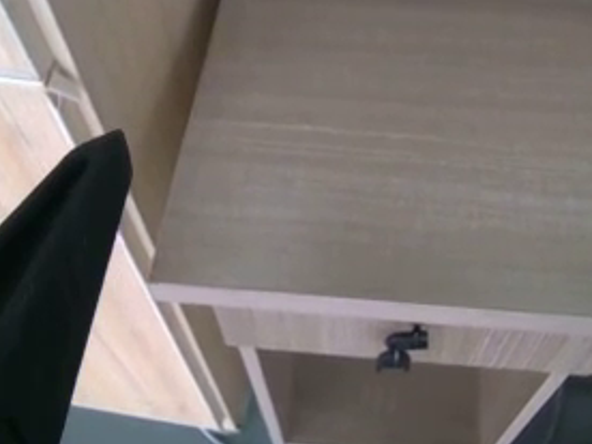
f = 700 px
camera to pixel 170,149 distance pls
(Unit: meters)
0.573 m.
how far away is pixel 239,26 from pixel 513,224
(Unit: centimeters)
26.4 cm.
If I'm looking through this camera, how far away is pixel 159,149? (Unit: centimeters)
55.1 cm.
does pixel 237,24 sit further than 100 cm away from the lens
No.
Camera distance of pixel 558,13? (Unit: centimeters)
56.5 cm.
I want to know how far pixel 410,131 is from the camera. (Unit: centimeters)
50.4 cm.
